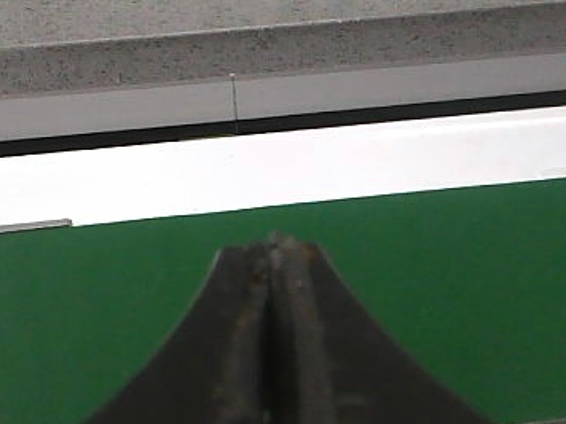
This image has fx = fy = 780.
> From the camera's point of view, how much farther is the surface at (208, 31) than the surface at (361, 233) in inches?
Roughly 5.0 in.
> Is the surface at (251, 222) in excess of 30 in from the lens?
No.
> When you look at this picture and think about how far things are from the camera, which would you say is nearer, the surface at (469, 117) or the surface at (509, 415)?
The surface at (509, 415).
